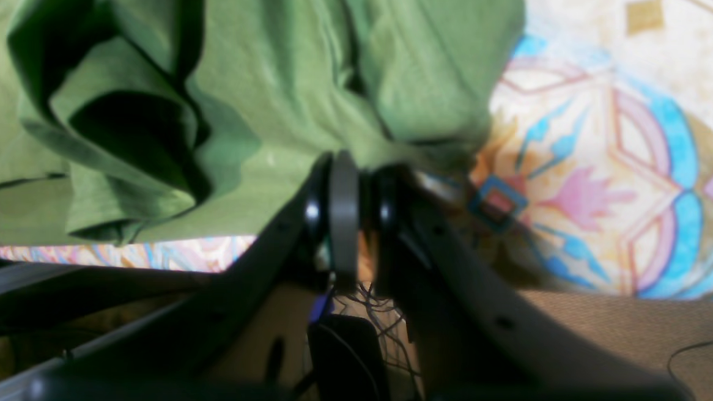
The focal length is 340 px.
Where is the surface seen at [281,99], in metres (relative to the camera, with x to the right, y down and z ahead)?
(-0.027, -0.036, 0.119)

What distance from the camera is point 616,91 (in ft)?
0.257

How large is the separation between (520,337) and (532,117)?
0.199 feet

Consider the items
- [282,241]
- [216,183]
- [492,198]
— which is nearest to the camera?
[282,241]

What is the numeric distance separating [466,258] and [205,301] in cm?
5.2

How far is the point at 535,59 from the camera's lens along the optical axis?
0.087 meters

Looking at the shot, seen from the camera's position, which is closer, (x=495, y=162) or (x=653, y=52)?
(x=653, y=52)

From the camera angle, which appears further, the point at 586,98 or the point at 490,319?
the point at 586,98

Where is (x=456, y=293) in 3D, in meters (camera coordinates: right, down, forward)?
(0.019, 0.017, 0.063)

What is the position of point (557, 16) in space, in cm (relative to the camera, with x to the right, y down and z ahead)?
(5.0, -4.6, 8.2)

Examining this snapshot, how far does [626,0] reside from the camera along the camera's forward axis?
7.3 cm

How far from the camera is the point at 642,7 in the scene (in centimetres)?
7.2

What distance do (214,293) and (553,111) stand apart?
91 millimetres

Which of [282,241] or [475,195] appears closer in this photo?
[282,241]

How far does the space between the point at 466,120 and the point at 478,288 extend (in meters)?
0.048

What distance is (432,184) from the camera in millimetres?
102

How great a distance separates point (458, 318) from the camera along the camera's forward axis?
62mm

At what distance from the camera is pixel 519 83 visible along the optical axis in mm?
90

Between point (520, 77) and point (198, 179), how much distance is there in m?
0.135

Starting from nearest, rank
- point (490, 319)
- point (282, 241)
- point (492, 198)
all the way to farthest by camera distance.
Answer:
point (490, 319) < point (282, 241) < point (492, 198)

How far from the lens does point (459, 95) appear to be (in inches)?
3.51

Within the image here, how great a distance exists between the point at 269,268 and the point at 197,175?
103mm

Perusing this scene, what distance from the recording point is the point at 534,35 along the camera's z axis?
0.283ft
